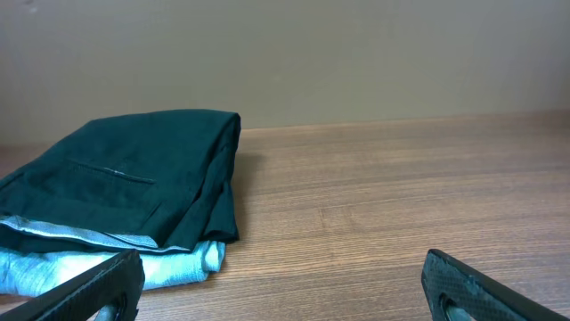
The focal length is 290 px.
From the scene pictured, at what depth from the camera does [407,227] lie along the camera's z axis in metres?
0.348

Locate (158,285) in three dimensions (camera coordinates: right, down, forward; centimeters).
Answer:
(-12.2, 12.0, 27.7)

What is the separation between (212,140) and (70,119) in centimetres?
39.3

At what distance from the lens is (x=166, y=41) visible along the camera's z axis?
0.523 meters

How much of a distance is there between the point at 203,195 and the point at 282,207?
0.108m

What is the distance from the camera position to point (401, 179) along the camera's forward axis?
43.7 cm

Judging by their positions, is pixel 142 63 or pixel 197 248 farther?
pixel 142 63

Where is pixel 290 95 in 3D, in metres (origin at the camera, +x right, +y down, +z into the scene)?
(0.010, -0.134, 0.595)

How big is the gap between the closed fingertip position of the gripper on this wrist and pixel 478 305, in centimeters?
5.4

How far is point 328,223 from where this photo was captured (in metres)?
0.358

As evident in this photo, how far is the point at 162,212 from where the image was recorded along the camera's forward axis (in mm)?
307

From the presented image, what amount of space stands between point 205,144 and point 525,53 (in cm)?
65.6

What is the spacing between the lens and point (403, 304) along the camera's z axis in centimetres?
26.3

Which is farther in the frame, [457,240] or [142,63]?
[142,63]

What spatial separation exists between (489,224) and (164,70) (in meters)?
0.578

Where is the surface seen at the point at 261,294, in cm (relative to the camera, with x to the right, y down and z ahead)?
(-2.3, 12.8, 27.5)

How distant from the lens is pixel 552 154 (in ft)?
1.602

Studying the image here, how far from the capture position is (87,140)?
40.8 centimetres

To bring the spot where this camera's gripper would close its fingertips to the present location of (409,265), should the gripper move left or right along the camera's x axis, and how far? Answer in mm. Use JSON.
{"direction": "right", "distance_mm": 130}

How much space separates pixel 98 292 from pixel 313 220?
305mm

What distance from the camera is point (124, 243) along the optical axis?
28.8cm

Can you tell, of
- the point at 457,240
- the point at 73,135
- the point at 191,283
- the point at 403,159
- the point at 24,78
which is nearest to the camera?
the point at 191,283

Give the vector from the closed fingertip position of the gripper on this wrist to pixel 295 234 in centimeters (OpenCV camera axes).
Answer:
(1.2, 5.4, 24.7)

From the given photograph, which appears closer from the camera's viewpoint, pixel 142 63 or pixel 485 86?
pixel 142 63

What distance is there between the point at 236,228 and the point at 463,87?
1.872 ft

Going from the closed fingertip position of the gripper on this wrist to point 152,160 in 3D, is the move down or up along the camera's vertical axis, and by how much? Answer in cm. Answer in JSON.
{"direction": "up", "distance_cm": 3.4}

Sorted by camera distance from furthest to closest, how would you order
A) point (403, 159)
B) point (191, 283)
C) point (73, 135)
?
point (403, 159), point (73, 135), point (191, 283)
